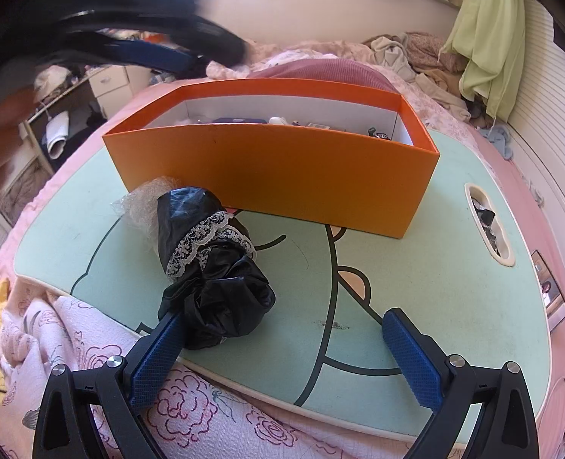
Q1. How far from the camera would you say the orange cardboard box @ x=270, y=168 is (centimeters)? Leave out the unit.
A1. 13.0

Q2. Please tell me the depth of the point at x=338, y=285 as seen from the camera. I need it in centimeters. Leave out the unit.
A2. 12.7

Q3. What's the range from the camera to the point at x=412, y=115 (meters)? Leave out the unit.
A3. 0.141

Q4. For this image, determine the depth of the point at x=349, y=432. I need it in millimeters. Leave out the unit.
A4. 74

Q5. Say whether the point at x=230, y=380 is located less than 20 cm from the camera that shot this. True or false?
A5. True

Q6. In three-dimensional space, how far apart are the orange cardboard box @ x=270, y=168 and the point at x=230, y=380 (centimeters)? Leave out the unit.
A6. 11.4

